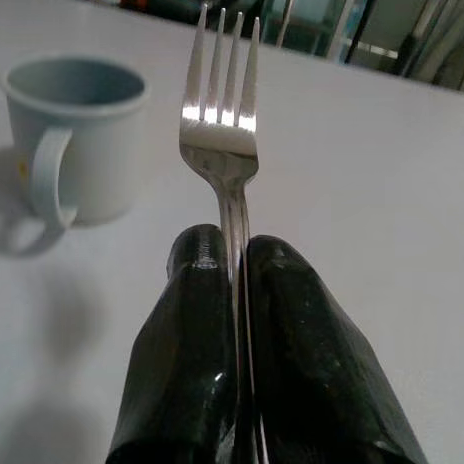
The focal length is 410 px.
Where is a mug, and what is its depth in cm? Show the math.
Location: (68, 184)
Edge pixels: (16, 150), (143, 125)
Apparent size = √((143 − 16)² + (150 − 125)²) = 129 px
Real size ≈ 6.9 cm
Depth = focal length × real size ÷ apparent size = 410 × 6.9 ÷ 129 = 21.9 cm
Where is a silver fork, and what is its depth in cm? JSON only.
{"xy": [217, 138], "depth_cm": 13.1}
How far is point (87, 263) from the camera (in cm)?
21.7
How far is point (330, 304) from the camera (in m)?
0.068
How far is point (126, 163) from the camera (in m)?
0.231
